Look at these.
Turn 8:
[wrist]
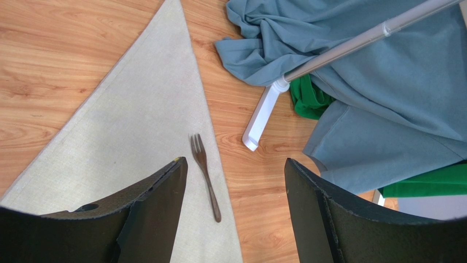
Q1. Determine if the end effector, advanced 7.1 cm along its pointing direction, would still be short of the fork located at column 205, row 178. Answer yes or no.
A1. Yes.

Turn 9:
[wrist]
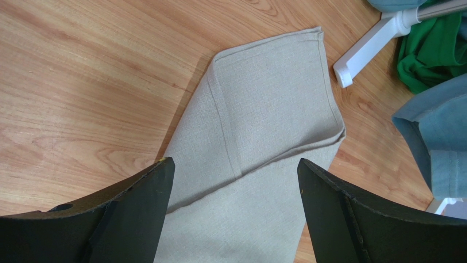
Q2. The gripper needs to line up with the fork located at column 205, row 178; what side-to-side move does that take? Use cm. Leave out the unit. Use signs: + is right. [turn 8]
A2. -5.7

